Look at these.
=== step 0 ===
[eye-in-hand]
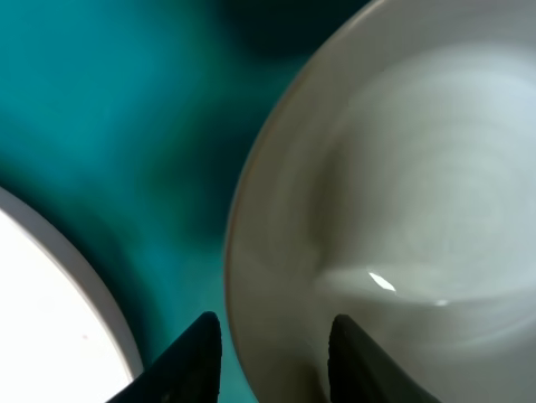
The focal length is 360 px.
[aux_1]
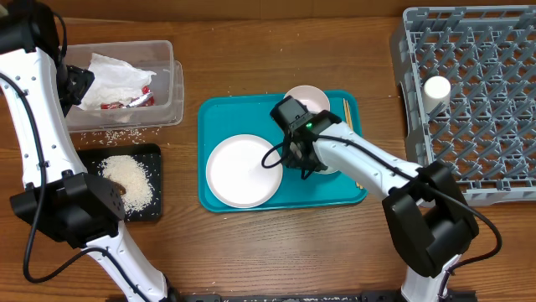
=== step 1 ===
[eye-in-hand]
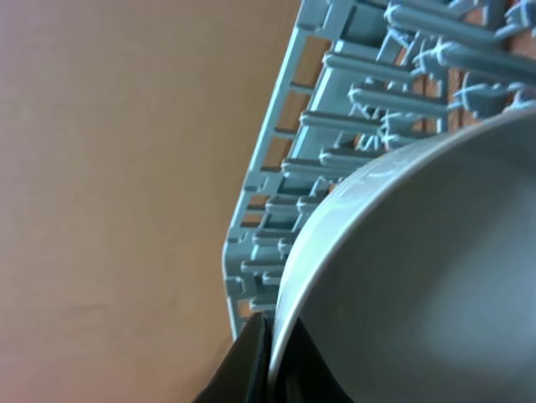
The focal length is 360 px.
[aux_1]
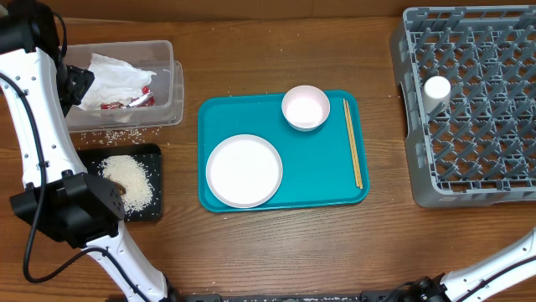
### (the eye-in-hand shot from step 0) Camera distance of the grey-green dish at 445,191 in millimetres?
104 millimeters

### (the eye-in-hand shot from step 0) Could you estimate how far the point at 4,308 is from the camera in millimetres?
124 millimeters

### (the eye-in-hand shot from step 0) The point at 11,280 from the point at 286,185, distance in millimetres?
97 millimeters

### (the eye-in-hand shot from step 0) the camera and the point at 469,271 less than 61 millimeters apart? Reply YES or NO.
NO

